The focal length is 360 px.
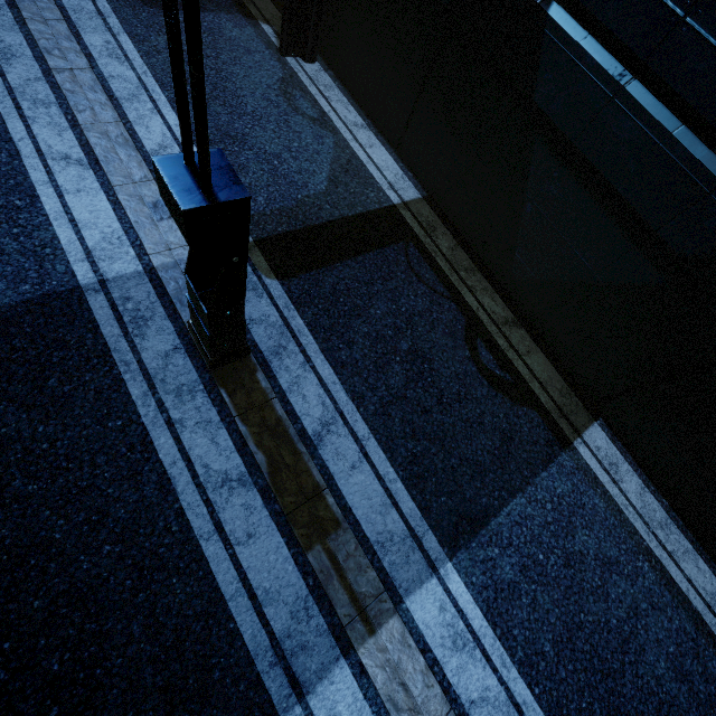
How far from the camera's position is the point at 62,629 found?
308 cm

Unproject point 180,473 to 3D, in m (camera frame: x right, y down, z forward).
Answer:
(-1.89, 1.24, 3.82)

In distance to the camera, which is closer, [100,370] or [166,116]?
[100,370]

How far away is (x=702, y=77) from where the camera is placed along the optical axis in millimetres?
3490

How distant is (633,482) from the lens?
5.59 metres

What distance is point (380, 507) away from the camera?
14.1ft

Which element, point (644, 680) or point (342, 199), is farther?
point (342, 199)

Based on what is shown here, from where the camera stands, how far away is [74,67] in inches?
223

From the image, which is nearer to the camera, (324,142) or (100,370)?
(100,370)

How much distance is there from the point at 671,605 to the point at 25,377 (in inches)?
334

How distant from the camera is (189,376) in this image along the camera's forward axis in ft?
14.0

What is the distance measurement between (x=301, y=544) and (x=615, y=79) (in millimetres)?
6194

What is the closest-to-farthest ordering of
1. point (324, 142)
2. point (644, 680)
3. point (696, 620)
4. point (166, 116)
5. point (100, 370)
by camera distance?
point (100, 370) < point (644, 680) < point (696, 620) < point (166, 116) < point (324, 142)

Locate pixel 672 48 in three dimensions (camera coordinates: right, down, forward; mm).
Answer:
(3139, -3083, 3568)

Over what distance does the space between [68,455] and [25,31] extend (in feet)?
23.0

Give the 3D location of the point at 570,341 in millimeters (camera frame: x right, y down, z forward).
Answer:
(3470, -266, 5859)

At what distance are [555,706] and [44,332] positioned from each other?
7029 mm

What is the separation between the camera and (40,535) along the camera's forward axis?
3285 mm

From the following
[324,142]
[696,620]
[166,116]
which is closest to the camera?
[696,620]

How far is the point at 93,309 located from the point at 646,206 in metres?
6.65

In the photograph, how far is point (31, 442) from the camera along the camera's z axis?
355 cm

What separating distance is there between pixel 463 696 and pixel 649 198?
589 centimetres

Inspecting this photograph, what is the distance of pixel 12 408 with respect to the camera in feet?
11.9
